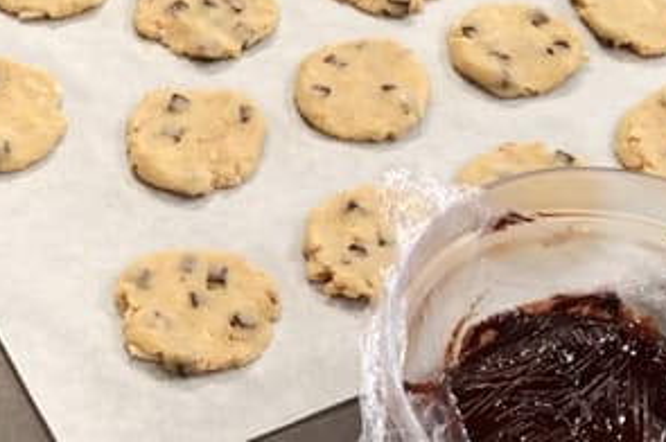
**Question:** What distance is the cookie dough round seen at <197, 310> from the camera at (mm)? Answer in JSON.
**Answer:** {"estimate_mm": 953}

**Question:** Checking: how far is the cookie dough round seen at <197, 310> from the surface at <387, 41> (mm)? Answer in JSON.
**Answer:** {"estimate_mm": 182}

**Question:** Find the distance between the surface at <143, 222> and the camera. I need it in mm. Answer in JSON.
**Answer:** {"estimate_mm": 987}

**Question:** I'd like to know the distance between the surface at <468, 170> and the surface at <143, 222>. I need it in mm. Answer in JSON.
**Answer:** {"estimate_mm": 148}

